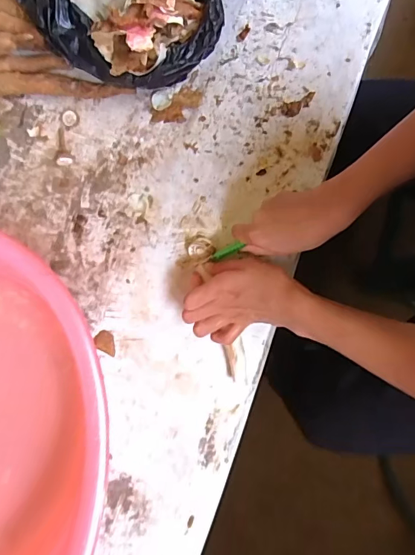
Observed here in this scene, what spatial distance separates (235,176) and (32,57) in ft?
1.109

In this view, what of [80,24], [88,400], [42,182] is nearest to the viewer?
[88,400]

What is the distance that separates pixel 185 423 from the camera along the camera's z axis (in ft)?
1.672

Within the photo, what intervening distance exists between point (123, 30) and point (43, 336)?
0.358m

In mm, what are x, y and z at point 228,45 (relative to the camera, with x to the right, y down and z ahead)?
(26, -305, 488)

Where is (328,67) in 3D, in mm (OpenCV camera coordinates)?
(154, -267, 467)

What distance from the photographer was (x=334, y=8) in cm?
46.2

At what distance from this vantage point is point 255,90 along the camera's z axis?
0.483 metres

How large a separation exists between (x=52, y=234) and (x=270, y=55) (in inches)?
14.02

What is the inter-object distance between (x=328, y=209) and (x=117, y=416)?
1.054 feet

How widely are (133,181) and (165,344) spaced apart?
0.196 meters

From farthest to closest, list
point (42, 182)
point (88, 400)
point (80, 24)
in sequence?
point (42, 182), point (80, 24), point (88, 400)

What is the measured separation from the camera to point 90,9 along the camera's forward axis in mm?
485

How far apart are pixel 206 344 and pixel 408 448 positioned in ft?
0.907

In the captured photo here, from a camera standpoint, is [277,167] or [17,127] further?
[17,127]

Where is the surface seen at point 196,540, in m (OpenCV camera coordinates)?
(-0.005, 0.246, 0.507)

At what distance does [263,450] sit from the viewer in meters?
1.105

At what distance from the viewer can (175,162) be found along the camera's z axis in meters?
0.506

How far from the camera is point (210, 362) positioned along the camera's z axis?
0.505 meters

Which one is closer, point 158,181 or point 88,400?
point 88,400

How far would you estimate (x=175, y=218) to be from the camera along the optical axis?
505 millimetres

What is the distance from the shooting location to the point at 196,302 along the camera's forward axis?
1.499 feet

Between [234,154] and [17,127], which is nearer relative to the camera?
[234,154]
